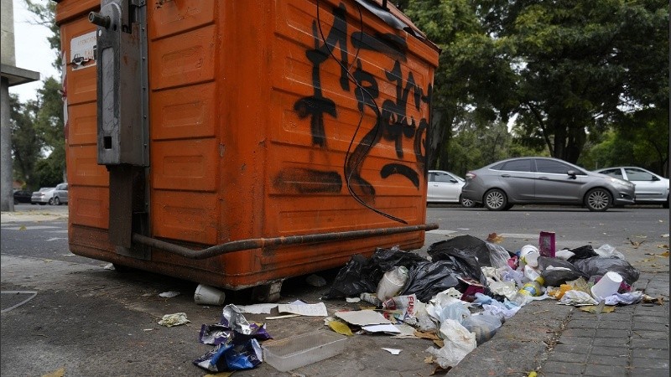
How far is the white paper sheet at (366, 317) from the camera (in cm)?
293.8
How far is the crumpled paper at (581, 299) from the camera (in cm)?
322.2
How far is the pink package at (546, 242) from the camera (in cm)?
438.7
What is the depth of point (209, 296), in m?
3.16
